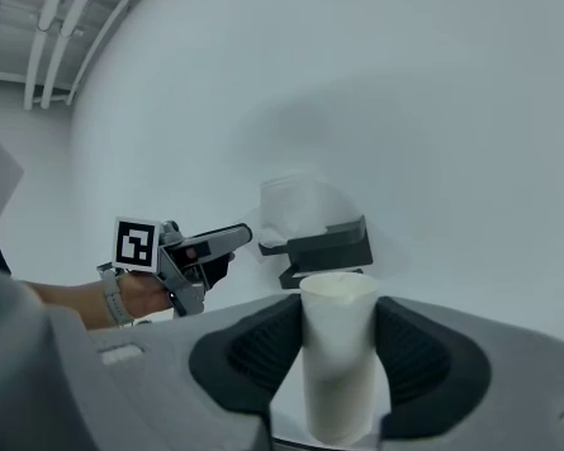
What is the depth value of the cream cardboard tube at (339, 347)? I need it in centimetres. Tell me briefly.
9.8 cm from the camera.

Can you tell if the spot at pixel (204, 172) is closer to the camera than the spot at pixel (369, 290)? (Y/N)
N.

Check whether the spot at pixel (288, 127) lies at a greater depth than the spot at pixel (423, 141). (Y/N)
Y.

